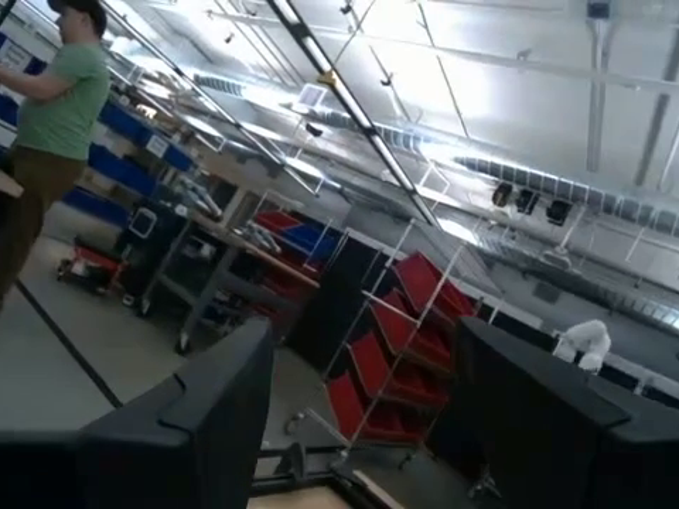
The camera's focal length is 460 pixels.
Pixel (x=338, y=458) is at a depth of 2.8 metres.
Pixel (x=36, y=249) is at a depth of 3.8 metres.
Pixel (x=289, y=183) is at a depth of 5.6 metres.
Pixel (x=166, y=126) is at a depth of 5.2 metres.
